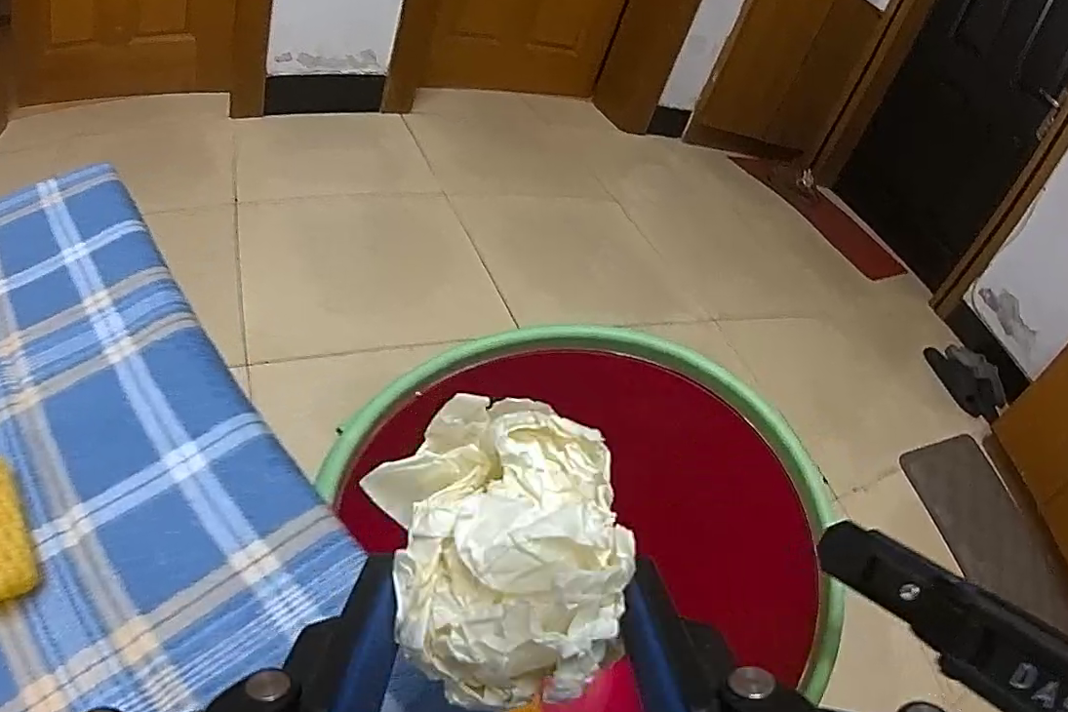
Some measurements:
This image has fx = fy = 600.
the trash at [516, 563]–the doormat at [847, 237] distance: 243.4 cm
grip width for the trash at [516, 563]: 4.3 cm
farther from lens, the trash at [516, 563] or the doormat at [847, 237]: the doormat
